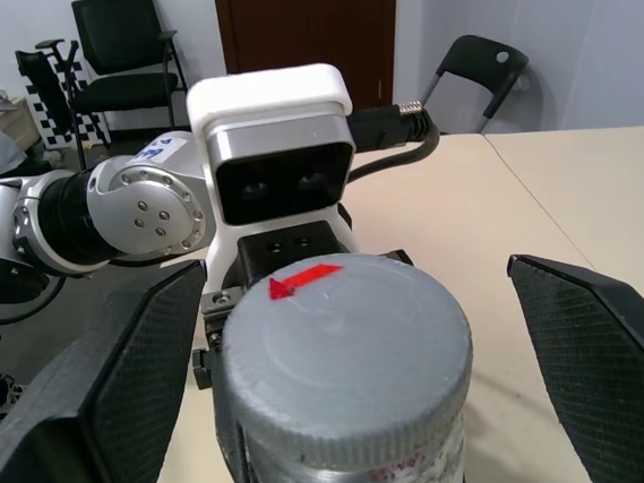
Taking depth into account, what's the distance between the lid seen at <343, 355> and the point at <371, 292>? Tell me briefly. -> Close to 1.5 centimeters.
Taking depth into account, what's the distance between the point at <414, 463> and the point at <590, 253>? Tell me briefly. -> Close to 42.2 centimeters.
Taking depth into account, what's the distance between the point at <240, 86> and the point at <576, 235>? Tell me briefly. -> Close to 42.4 centimeters.
Taking depth into account, what's the distance between the point at <262, 198> and the point at <224, 157>? Tell me briefly. -> Close to 2.5 centimeters.
